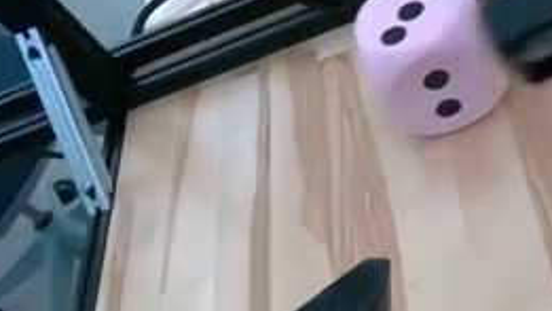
Is it the case that the point at [254, 212] is closer to the camera than the point at [527, 235]? (yes/no)
no
closest to cam between the point at [34, 221] and the point at [309, 75]?
point at [309, 75]
How long would a straight line from the point at [527, 235] to the point at [53, 254] be, in millimeters?
1463
Let me know whether the point at [500, 259] is farther from the camera than 160 mm. (yes/no)
yes
Estimate how far from the lens the point at [489, 176] is. Answer in millimeters.
418
What's the depth to the point at [53, 254], in millimeters?
1689
Between the point at [254, 212] and the point at [500, 259], how far is it, in millimeters?
188
Let me check the distance from the point at [34, 221] to the point at [309, 75]. Answer in millimeters.
1298
